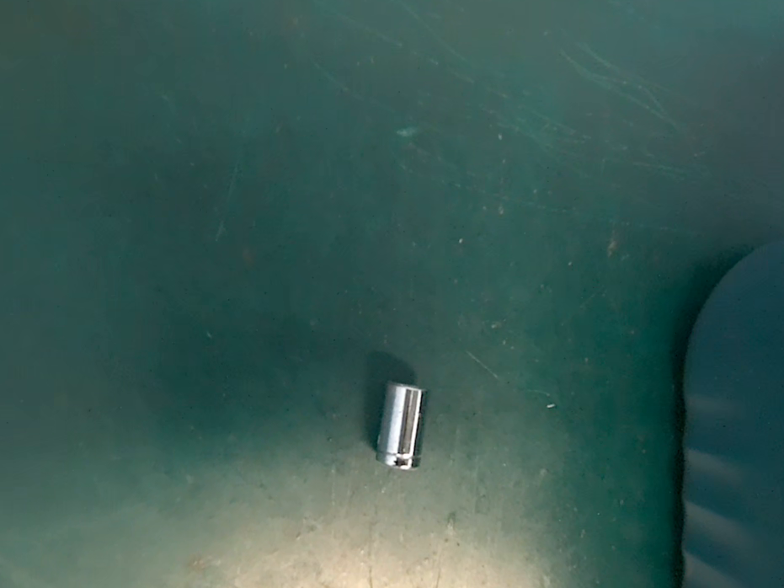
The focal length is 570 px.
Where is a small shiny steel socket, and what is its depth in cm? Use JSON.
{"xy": [404, 397], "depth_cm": 15.1}
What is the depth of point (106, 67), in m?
0.137
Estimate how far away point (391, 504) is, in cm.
16.0
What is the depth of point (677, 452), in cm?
17.9
